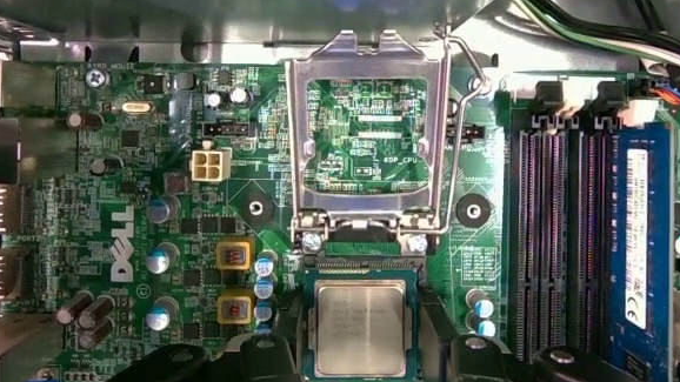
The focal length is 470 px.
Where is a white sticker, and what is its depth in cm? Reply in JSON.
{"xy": [635, 249], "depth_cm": 14.2}
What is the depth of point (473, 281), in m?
0.162
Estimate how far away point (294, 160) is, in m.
0.143
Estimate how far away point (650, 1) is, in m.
0.169
